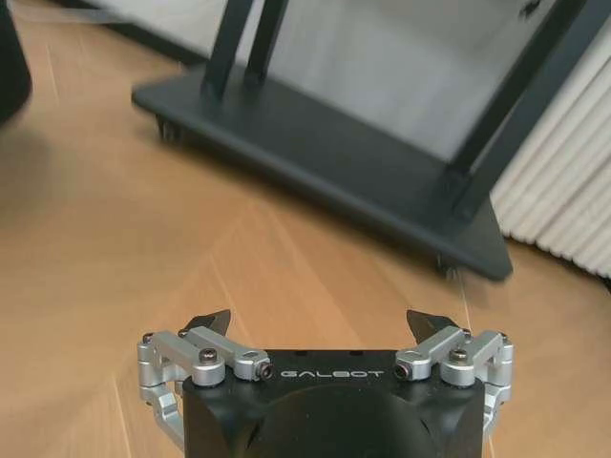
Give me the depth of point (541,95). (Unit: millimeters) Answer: roughly 581 millimeters
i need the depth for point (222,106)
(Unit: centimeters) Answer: roughly 69.5 centimeters
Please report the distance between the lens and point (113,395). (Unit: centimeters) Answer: roughly 32.1 centimeters
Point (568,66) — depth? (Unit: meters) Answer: roughly 0.561 meters
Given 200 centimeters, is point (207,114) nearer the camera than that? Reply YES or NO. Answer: YES
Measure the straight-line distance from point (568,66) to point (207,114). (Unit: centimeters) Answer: roughly 57.6 centimeters
